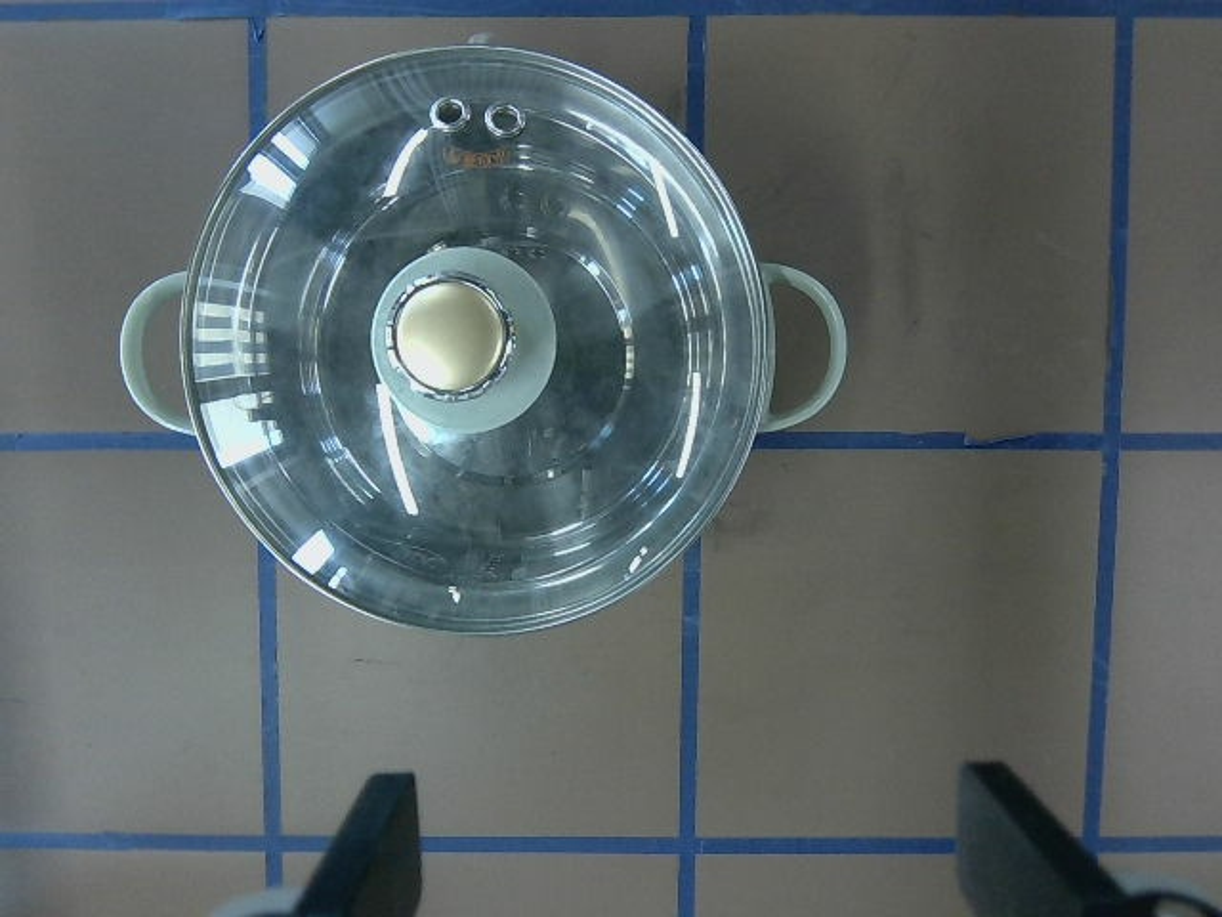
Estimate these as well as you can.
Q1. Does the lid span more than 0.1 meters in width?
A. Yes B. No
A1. A

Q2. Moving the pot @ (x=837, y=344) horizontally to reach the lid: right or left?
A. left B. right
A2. A

